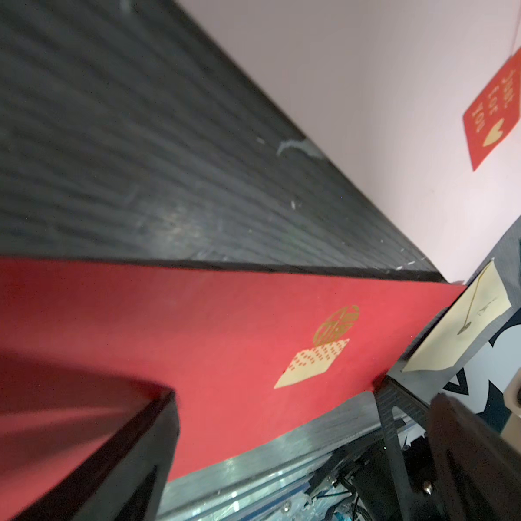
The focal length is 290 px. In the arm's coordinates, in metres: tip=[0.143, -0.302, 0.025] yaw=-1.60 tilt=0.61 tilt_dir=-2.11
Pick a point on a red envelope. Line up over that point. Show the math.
Red envelope: at (84, 331)
Going straight down, the gripper lands at: (264, 358)
Error right in the image ≈ -0.040 m
Error up in the image ≈ 0.046 m
Image right, in the arm's axes = (cos(yaw), sin(yaw)) = (cos(-1.60), sin(-1.60)) = (-0.029, -1.000)
Image up, in the arm's axes = (-sin(yaw), cos(yaw)) = (1.000, -0.029)
Move = error right × image right + error up × image up = -0.040 × (-0.029, -1.000) + 0.046 × (1.000, -0.029) = (0.047, 0.039) m
New position = tip + move = (0.143, -0.302) + (0.047, 0.039) = (0.190, -0.263) m
Distance to move = √(0.047² + 0.039²) = 0.061 m
Already lined up (within 0.02 m)? 0.061 ≥ 0.02, so no
